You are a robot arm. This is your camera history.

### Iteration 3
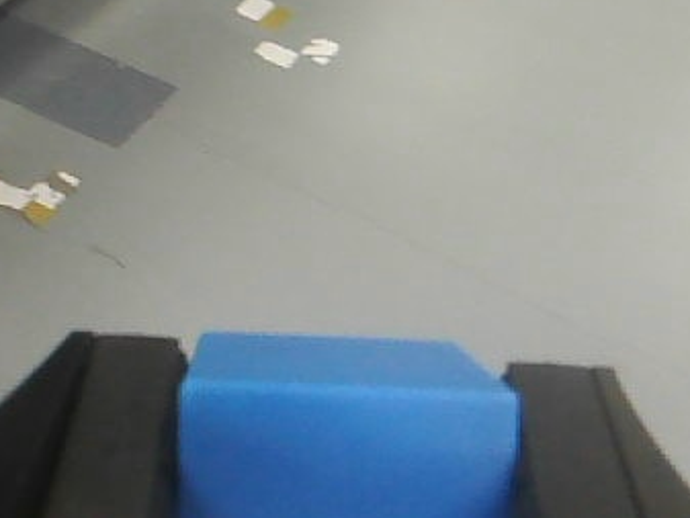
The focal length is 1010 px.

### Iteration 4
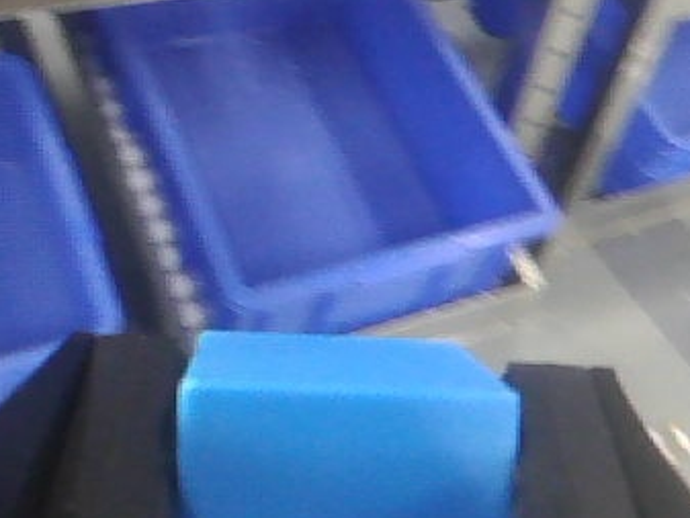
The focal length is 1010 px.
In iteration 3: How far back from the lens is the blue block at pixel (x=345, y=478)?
Approximately 0.11 meters.
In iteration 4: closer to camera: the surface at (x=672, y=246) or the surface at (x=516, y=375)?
The surface at (x=516, y=375), by the look of it.
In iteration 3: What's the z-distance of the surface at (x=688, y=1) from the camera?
1.93 meters.
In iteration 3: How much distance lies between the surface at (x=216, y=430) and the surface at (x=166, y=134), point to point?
approx 1.42 meters
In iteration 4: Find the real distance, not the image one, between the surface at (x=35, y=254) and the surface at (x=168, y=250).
Just about 0.13 meters.
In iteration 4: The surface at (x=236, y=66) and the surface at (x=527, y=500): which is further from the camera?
I think the surface at (x=236, y=66).
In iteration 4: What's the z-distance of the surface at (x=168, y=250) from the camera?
About 1.04 meters.
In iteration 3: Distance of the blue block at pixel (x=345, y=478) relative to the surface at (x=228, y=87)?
The distance is about 1.52 meters.
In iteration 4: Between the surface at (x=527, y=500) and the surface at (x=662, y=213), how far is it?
I'd say 1.47 meters.
